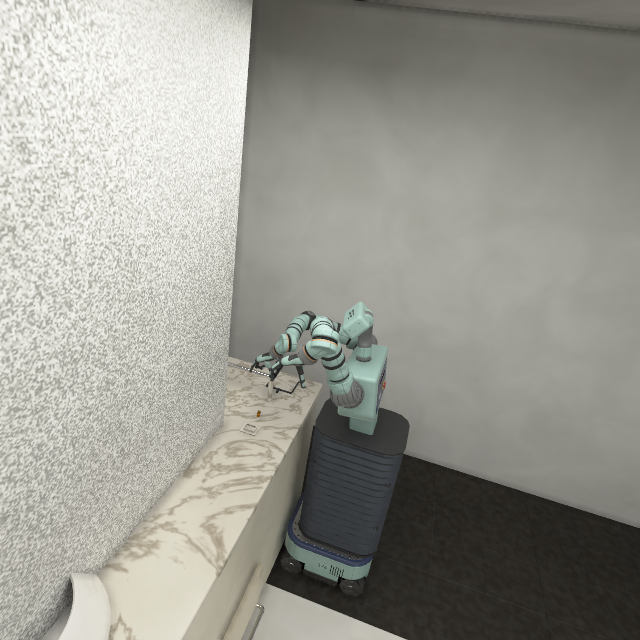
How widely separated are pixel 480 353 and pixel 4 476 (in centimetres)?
252.4

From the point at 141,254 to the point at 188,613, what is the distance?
0.969 meters

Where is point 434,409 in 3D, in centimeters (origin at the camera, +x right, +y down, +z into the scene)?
(78.8, 61.6, 301.4)

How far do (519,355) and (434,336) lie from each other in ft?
1.709

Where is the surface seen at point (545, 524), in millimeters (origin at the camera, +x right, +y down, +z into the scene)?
(1447, 1313, 2812)

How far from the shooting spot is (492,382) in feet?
9.258

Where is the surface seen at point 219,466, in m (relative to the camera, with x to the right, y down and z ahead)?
(-0.386, 0.563, 1.683)

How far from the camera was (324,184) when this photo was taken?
8.735 feet

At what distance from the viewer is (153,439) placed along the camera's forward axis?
1.359 m

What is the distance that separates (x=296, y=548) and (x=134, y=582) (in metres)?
1.080

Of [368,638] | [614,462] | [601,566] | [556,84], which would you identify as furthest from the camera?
[614,462]

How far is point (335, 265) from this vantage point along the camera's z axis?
111.58 inches

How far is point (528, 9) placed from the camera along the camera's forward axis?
1953 mm

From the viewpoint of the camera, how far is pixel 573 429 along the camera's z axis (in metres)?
2.783

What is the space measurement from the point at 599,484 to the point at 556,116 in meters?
2.296

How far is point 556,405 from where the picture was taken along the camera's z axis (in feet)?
9.044

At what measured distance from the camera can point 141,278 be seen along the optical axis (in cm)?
109.7

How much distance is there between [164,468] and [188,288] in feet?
2.062

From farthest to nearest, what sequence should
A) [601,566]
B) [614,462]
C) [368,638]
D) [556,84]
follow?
[614,462], [601,566], [556,84], [368,638]

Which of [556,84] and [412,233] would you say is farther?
[412,233]

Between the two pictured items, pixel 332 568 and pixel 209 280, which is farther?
pixel 332 568

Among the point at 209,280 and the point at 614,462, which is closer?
the point at 209,280

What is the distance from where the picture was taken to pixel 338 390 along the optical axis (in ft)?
5.388
